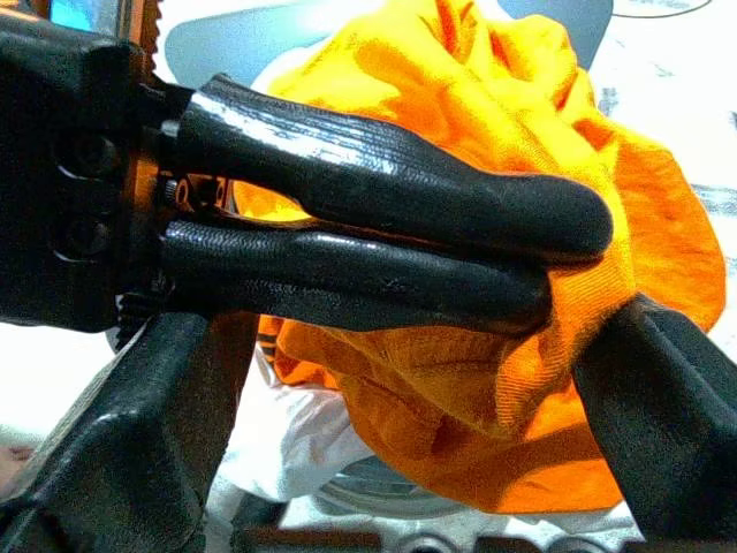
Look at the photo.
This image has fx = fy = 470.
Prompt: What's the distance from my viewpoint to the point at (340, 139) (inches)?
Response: ~2.5 in.

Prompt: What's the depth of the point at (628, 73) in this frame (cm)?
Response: ~100.7 cm.

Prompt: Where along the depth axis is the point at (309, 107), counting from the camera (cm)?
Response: ~6.7 cm.

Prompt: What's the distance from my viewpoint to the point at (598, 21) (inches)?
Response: ~14.8 in.

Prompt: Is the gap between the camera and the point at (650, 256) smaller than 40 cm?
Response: Yes.

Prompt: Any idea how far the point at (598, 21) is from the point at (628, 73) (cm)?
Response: ~77.6 cm.

